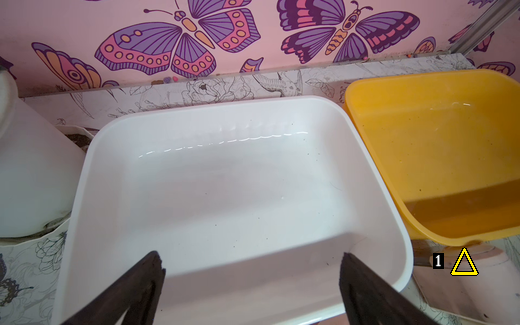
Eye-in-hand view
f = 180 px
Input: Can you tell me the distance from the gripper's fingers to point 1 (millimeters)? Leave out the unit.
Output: 243
